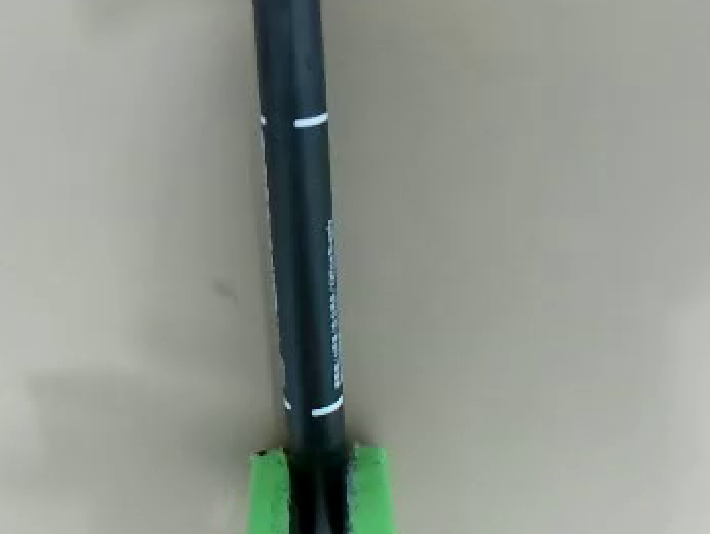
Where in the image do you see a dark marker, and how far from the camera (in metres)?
(302, 194), 0.113 metres

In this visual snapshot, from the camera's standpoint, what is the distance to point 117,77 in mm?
116

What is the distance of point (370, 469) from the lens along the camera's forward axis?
135 mm

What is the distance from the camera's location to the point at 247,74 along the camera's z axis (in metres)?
0.117

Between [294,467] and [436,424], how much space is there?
0.030 m

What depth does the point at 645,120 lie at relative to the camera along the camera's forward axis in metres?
0.120

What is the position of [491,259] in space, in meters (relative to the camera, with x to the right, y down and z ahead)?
(0.024, -0.001, 0.131)

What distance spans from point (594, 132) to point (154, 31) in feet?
0.244

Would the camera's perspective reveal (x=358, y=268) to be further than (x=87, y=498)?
No

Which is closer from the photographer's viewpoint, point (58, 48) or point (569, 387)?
point (58, 48)

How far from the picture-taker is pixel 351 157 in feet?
0.404

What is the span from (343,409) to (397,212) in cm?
4.2

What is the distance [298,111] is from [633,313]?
74 millimetres

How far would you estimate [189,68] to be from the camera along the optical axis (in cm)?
11.6

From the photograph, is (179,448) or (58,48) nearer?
(58,48)

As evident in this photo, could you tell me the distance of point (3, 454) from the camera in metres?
0.149

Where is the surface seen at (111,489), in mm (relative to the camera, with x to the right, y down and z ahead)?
(-54, 49, 153)

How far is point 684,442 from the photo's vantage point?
0.149 meters
